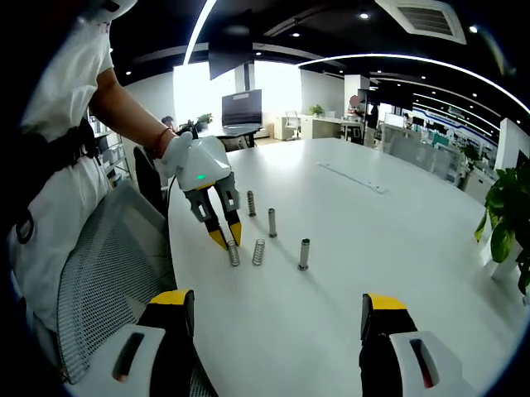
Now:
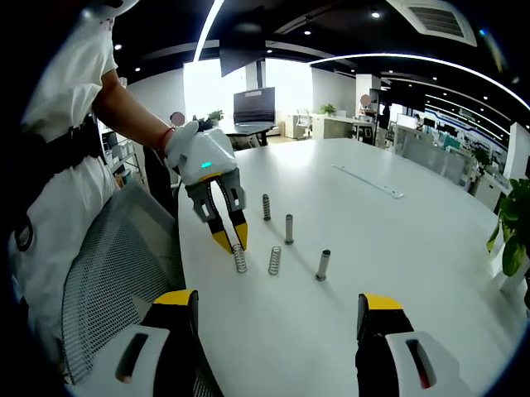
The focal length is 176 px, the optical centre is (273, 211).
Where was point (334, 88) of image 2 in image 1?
[323, 89]
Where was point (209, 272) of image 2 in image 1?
[199, 268]
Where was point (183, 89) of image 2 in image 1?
[173, 93]
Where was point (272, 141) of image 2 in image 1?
[260, 142]
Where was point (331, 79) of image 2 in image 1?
[320, 80]
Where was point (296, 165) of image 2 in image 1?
[285, 166]
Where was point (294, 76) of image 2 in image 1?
[283, 78]
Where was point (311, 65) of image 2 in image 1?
[300, 67]
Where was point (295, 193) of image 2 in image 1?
[282, 192]
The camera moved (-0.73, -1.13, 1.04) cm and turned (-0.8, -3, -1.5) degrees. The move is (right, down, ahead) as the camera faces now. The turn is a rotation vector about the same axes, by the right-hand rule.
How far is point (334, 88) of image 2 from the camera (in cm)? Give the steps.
Match in image 1: (323, 89)
Lens distortion: too large to triangulate
Estimated depth ≈ 426.8 cm
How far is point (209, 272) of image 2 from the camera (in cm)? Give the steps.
Match in image 1: (199, 268)
Lens distortion: too large to triangulate
Estimated depth ≈ 26.2 cm
